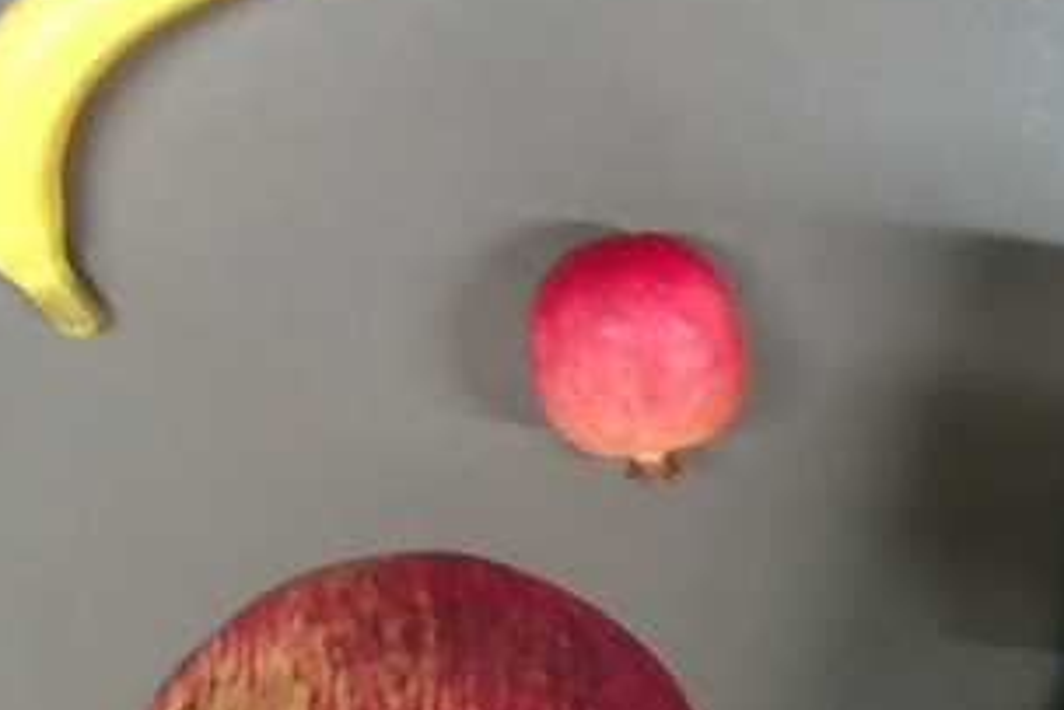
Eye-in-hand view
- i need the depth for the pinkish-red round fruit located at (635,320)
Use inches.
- The camera is separated from the pinkish-red round fruit located at (635,320) by 17.2 inches.
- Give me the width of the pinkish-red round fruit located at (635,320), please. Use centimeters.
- The pinkish-red round fruit located at (635,320) measures 7.0 centimeters across.
